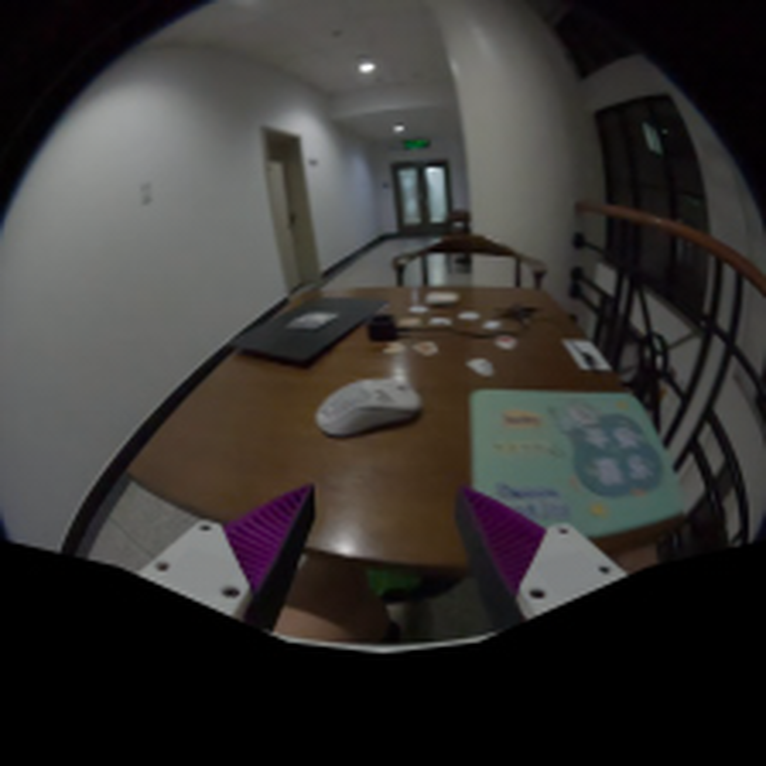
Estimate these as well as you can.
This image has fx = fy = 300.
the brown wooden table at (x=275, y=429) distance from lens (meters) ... 0.357
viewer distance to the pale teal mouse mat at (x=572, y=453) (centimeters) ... 26.8
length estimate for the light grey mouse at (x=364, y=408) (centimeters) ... 12.4
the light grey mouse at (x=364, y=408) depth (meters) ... 0.337
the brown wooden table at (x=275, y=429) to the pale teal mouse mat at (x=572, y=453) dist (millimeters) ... 351
